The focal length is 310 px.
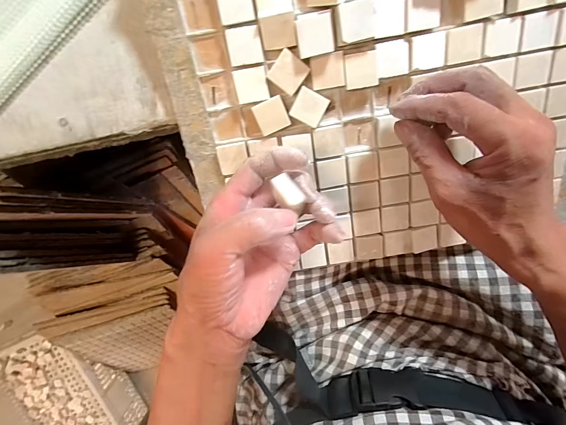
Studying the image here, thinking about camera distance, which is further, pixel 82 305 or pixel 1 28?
pixel 82 305

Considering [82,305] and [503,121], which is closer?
[503,121]

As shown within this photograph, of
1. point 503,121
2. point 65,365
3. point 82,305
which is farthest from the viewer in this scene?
point 65,365

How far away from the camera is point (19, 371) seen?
1032mm

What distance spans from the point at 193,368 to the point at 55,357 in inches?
44.52

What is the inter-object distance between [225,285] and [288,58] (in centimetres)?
17.3

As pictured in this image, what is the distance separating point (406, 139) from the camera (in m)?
0.226

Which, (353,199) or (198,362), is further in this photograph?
(353,199)

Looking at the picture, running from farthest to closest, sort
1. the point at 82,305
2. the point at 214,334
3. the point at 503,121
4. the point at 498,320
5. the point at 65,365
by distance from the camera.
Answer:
the point at 65,365
the point at 82,305
the point at 498,320
the point at 214,334
the point at 503,121

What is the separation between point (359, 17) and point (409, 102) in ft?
0.240

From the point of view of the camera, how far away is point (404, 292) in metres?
0.324

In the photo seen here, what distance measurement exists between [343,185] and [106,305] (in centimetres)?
73.3

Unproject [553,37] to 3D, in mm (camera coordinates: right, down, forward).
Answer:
(207, -134, 240)

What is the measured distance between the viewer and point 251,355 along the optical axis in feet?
1.202

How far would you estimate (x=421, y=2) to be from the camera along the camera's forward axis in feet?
0.748

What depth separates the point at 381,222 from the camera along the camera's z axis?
30.5cm

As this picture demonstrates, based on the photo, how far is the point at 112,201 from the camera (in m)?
0.545

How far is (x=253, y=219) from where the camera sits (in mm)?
189

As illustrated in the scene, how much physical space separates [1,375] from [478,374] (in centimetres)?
136.4

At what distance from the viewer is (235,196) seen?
22.6 cm

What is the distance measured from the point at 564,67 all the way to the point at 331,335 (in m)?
0.311

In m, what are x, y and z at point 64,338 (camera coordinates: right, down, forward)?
(-0.540, 0.313, 0.776)

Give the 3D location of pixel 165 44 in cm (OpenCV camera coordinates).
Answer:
(-9.0, -12.9, 24.1)
